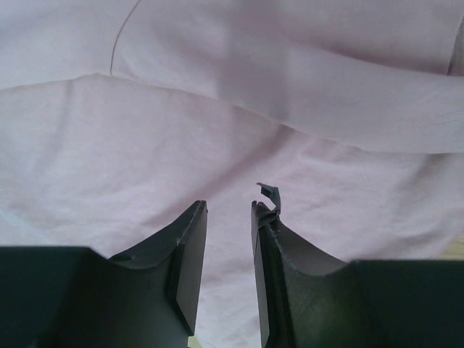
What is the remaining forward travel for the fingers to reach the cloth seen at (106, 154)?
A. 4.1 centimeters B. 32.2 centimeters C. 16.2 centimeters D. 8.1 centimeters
D. 8.1 centimeters
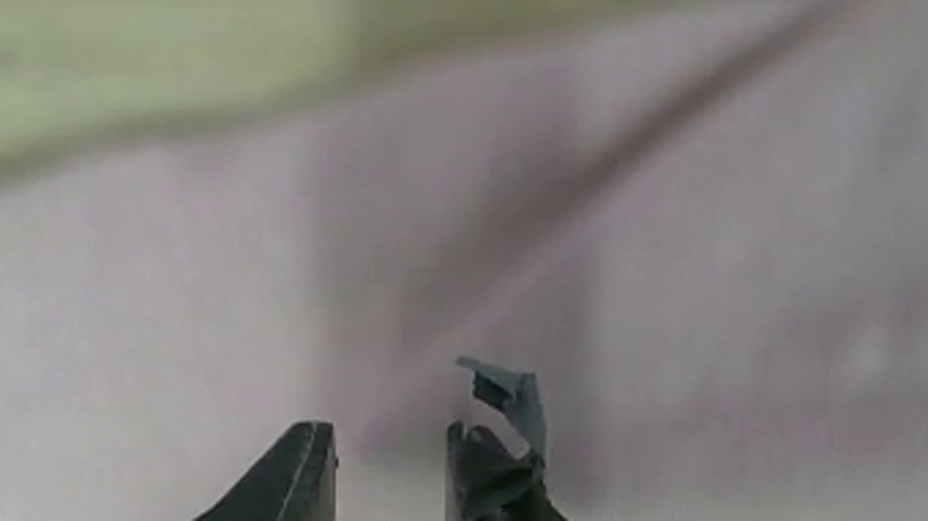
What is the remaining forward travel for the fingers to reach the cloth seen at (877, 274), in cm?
1.8 centimeters
